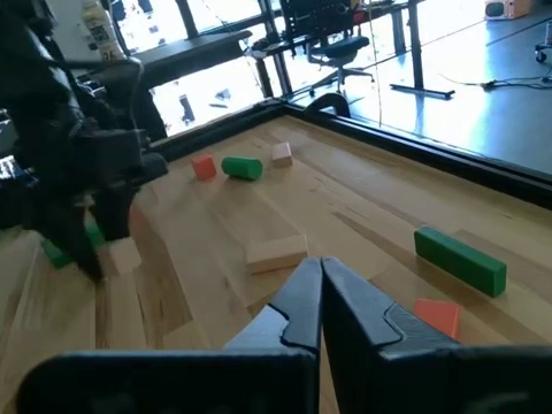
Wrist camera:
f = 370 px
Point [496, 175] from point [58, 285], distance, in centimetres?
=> 50.8 cm
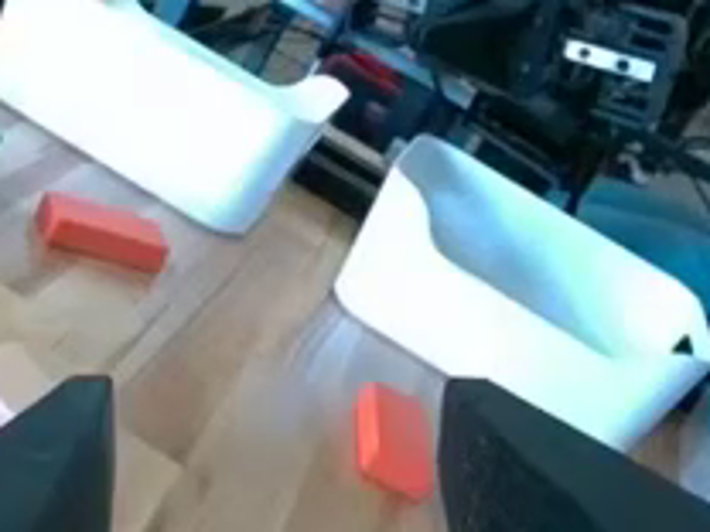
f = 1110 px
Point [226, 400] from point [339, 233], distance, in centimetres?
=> 27.1 cm
